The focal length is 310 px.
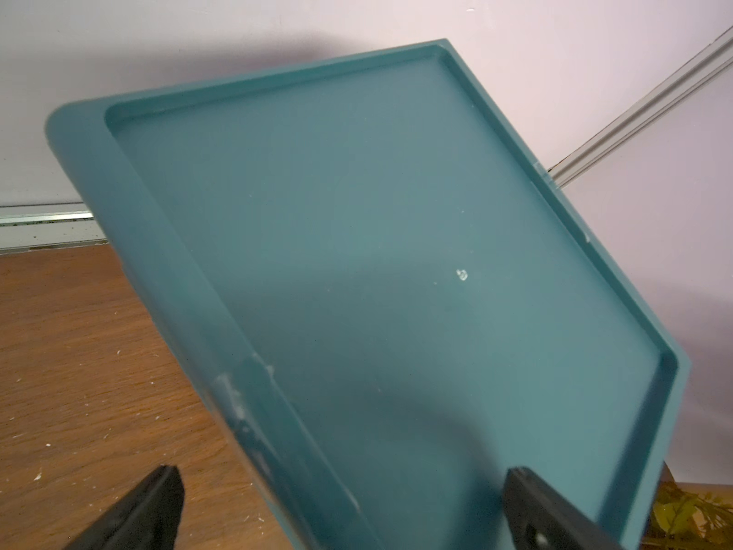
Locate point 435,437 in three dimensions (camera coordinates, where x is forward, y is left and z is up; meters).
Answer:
(0.094, -0.021, -0.047)

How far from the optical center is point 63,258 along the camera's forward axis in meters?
0.258

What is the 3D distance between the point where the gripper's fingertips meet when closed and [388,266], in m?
0.061

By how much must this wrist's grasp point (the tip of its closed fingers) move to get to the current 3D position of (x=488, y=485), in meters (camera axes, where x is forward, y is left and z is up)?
(0.002, -0.043, -0.007)

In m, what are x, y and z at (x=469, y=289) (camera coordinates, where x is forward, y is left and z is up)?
(0.126, -0.041, -0.006)

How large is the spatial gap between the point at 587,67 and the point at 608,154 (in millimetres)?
210

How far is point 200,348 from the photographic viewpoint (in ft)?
0.233

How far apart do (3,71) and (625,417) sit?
0.372 meters

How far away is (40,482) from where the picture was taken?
19.9 cm

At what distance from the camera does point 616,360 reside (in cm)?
14.7

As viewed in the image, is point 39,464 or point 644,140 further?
point 644,140

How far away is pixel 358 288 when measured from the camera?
10.4cm

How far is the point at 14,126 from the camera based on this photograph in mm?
204

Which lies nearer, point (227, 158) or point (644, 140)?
point (227, 158)

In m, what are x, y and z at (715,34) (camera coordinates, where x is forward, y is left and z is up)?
(0.414, -0.425, 0.275)

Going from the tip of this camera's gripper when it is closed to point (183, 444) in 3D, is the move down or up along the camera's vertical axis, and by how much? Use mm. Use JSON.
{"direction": "down", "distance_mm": 77}

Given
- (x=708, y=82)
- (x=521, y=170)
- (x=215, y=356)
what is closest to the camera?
(x=215, y=356)

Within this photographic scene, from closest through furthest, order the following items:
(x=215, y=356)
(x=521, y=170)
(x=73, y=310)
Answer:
(x=215, y=356), (x=521, y=170), (x=73, y=310)

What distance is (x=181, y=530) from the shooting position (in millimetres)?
220

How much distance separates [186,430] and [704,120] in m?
0.717

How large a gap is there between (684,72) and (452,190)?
0.531 metres

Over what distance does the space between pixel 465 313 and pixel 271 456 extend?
8.3 cm

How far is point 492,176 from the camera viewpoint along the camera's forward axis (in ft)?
0.527

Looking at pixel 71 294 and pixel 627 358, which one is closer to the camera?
pixel 627 358

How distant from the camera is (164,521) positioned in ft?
0.255

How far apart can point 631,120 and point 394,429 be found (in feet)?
2.035

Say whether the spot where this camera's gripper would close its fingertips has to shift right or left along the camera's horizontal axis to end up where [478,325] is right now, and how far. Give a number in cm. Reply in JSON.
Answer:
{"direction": "right", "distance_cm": 4.8}
